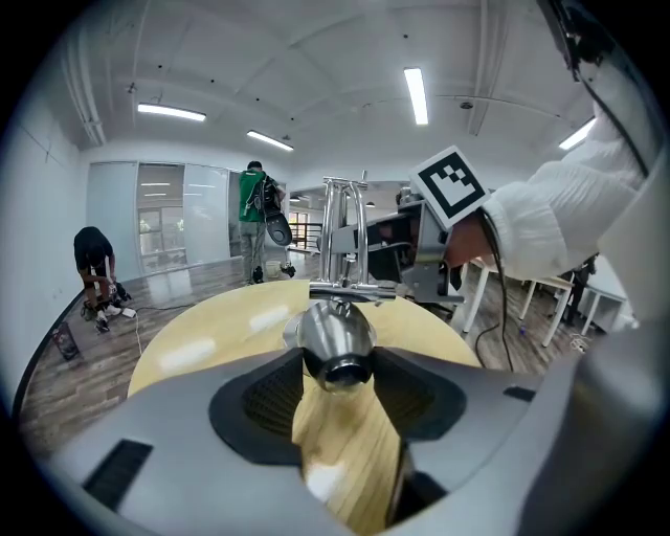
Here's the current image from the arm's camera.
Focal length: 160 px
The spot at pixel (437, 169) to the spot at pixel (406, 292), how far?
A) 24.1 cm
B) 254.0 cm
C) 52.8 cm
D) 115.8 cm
B
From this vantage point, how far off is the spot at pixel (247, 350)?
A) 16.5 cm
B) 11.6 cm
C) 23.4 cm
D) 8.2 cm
C
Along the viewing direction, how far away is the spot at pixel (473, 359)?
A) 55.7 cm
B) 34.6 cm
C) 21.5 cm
C
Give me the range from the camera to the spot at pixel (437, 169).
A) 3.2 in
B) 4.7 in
B
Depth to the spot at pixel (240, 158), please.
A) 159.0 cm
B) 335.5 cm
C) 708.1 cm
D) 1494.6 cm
B
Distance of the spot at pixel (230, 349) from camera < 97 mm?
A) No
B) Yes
A
